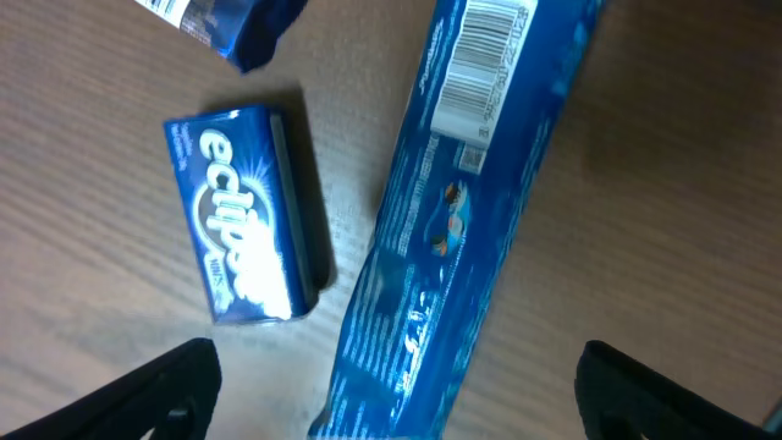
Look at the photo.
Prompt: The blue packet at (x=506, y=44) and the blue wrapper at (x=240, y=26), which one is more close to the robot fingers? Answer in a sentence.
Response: For the blue packet at (x=506, y=44) versus the blue wrapper at (x=240, y=26), the item nearer the tool tip is the blue packet.

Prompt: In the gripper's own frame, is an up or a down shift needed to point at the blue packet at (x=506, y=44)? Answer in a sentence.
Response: In the tool frame, the vertical direction toward the blue packet at (x=506, y=44) is up.

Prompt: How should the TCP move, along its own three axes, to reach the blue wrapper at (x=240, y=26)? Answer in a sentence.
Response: Measured from the fingertips in the gripper's own frame, the blue wrapper at (x=240, y=26) lies 4.8 cm left, 7.3 cm up and 6.9 cm forward.

